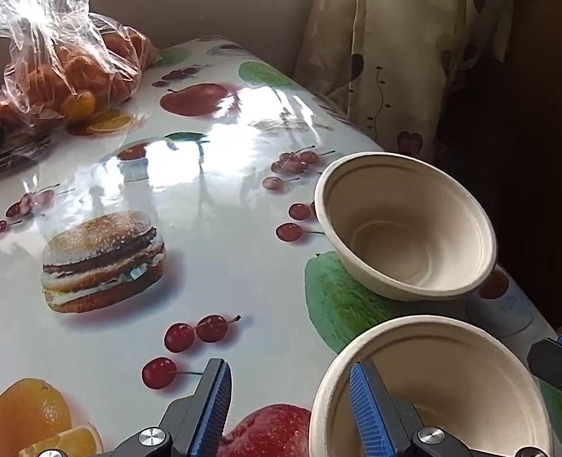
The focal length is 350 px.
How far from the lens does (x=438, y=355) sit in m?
0.169

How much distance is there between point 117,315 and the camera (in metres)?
0.197

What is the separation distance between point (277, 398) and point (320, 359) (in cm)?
3.6

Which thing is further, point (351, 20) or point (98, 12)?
point (351, 20)

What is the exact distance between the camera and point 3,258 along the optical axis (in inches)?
8.26

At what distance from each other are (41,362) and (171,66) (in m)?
0.438

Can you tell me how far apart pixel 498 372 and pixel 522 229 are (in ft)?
2.569

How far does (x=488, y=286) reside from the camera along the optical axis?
0.251 meters

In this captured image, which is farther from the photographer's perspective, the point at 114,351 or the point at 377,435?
the point at 114,351

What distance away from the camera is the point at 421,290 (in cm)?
18.2

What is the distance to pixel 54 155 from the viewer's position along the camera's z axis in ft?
0.990

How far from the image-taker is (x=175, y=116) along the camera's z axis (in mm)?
368

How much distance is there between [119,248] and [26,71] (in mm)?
274

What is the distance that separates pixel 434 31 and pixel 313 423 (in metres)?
0.523

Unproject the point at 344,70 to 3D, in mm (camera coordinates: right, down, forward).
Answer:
(127, -327, 667)

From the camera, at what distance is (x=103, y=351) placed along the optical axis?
179 mm

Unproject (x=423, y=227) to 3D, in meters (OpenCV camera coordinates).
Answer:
(0.113, -0.003, 0.268)

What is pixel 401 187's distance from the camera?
0.880ft

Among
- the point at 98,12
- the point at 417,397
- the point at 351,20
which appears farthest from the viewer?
the point at 351,20

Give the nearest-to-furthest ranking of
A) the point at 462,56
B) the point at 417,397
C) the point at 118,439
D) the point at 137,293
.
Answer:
1. the point at 118,439
2. the point at 417,397
3. the point at 137,293
4. the point at 462,56

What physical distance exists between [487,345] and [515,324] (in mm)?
99

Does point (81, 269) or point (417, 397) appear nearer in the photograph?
point (417, 397)

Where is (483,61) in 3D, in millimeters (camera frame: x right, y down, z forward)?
(519, -458, 746)
